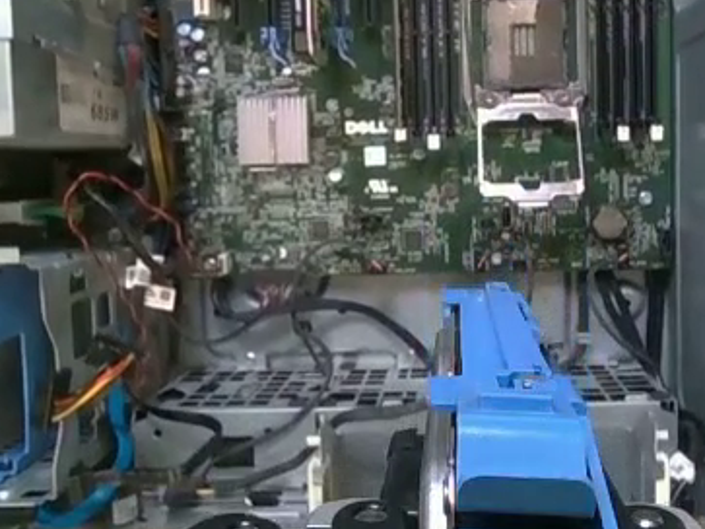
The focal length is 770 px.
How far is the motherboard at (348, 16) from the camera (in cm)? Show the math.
Real size: about 32.0 cm
Edges: (162, 19), (665, 11)
Size in the image = sqrt((665 - 162)^2 + (19 - 11)^2) = 503 px
Depth = focal length * real size / size in the image = 770 * 32.0 / 503 = 49.0 cm
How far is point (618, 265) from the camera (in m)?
0.507
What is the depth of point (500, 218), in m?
0.500
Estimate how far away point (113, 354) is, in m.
0.362
